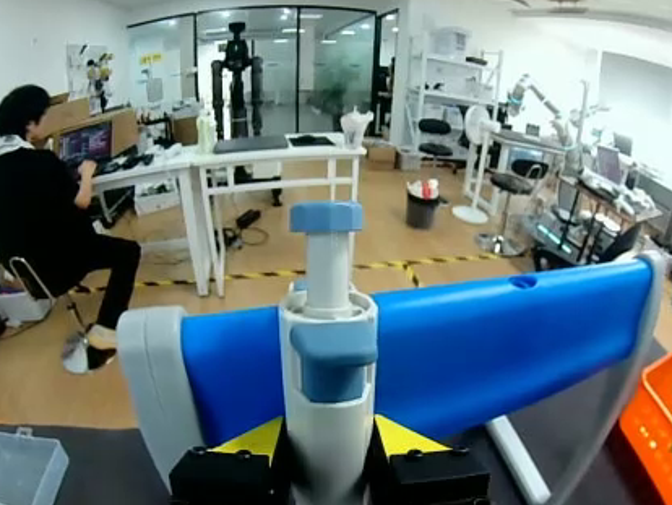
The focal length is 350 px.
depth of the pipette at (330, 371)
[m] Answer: ~0.07 m
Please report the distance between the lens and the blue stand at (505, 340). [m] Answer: ~0.13 m
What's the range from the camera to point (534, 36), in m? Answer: ~3.83 m
